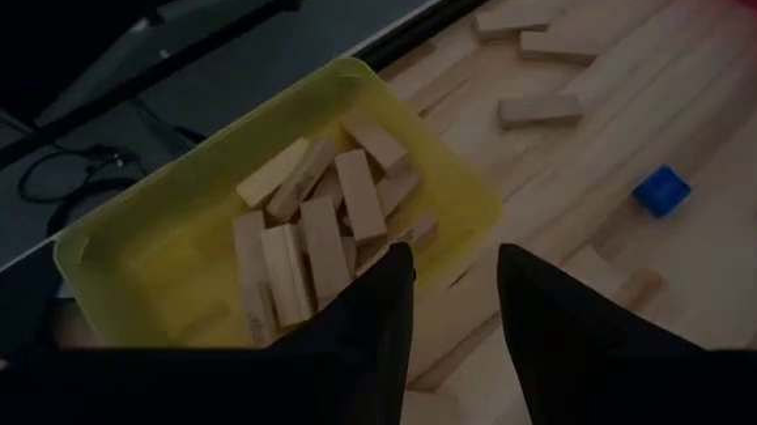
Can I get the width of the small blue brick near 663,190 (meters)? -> 0.039
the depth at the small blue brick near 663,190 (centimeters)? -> 35.6
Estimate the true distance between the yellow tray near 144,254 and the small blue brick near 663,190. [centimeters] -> 43.1
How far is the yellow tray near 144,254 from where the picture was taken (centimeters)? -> 33.7
